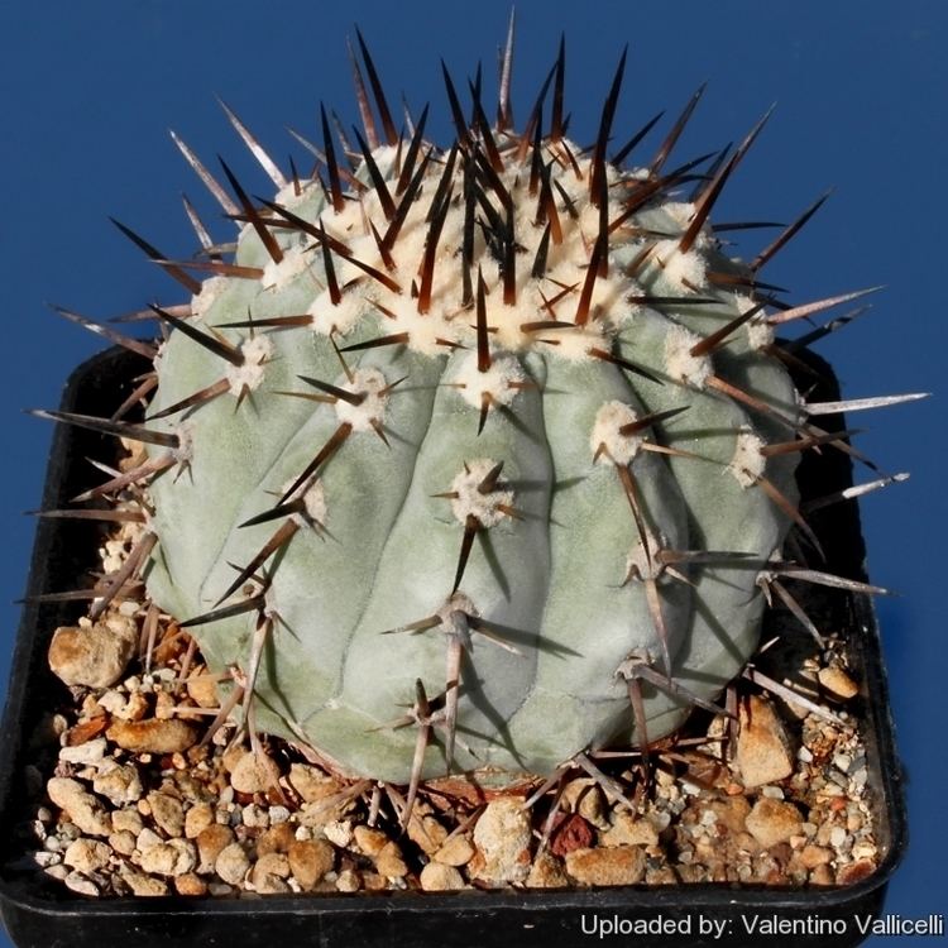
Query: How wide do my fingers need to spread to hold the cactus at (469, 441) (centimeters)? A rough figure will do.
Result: 8 cm
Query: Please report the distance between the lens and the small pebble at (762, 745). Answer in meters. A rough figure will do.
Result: 0.29 m
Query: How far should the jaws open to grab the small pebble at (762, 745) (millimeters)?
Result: 6 mm
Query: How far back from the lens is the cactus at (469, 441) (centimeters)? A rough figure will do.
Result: 24 cm
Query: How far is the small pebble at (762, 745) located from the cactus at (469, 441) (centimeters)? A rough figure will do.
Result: 7 cm
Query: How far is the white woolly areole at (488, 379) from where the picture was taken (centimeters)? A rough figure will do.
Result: 24 cm
